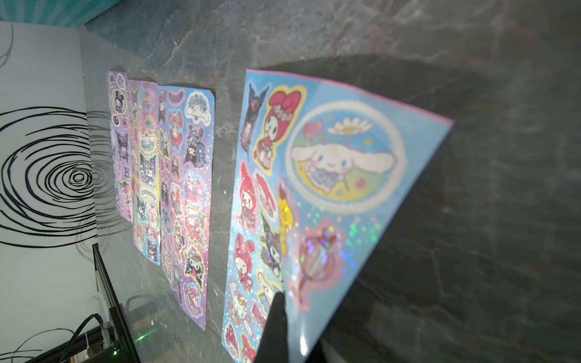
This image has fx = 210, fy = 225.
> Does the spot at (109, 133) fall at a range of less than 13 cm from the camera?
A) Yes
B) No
B
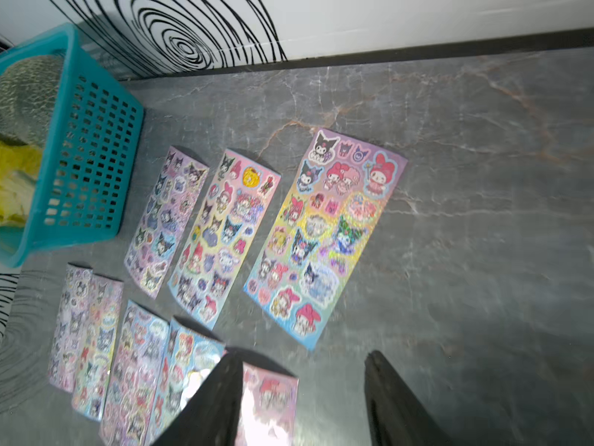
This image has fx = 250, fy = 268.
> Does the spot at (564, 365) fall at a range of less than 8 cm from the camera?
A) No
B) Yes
A
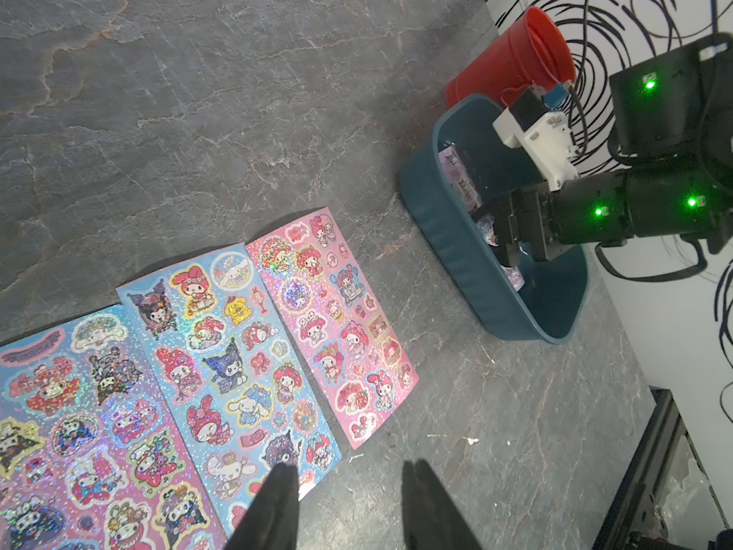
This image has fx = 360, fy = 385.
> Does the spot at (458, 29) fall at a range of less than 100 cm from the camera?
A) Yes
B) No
A
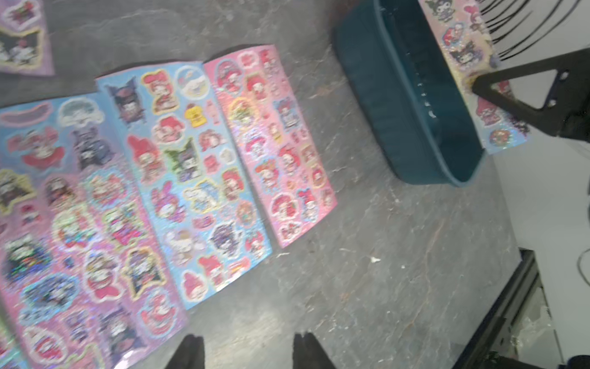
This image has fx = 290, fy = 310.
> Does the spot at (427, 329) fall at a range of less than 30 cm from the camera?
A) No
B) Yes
A
